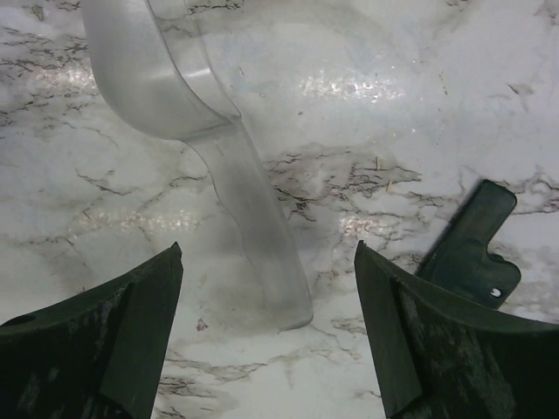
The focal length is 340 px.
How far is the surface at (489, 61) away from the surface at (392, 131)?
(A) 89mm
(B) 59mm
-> (B) 59mm
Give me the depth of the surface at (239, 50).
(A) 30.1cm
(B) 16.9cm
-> (B) 16.9cm
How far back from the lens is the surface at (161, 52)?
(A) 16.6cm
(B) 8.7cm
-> (A) 16.6cm
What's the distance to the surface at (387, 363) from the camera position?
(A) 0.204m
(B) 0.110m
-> (B) 0.110m
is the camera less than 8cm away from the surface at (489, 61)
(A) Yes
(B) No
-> (B) No
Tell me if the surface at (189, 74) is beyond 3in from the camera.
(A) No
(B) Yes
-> (B) Yes
